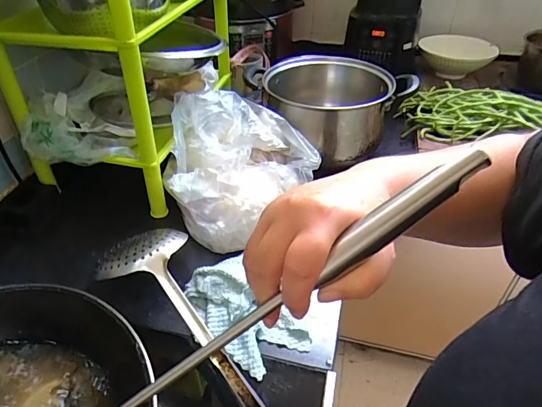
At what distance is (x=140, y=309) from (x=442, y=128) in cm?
69.8

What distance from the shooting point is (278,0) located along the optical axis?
1061 mm

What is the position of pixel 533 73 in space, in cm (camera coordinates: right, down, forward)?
(61.2, -30.4, 102.6)

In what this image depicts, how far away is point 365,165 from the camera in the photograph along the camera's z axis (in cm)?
32.5

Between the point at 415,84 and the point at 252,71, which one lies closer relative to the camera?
the point at 415,84

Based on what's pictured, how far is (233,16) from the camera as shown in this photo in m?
1.053

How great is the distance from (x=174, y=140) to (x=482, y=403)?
1.862 ft

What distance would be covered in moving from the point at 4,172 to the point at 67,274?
226 mm

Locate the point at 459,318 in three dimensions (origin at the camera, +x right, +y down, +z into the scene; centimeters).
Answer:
(59.5, 36.7, 137.3)

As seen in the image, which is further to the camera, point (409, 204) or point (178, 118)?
point (178, 118)

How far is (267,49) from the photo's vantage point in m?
1.090

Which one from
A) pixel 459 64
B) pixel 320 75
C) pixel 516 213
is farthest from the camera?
pixel 459 64

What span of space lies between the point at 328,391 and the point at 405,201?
33.6cm

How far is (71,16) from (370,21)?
722 millimetres

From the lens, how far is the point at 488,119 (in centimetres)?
88.2

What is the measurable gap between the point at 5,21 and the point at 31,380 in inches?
23.48

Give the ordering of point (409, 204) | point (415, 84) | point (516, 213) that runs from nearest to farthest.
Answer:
point (409, 204), point (516, 213), point (415, 84)

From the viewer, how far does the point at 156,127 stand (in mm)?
714

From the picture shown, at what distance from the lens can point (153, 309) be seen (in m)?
0.576

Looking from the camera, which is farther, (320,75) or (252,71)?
(320,75)

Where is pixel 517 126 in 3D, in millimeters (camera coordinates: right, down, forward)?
(491, -155, 871)

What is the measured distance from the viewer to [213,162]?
70.0 centimetres

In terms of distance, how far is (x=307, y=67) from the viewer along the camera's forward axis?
94.6cm
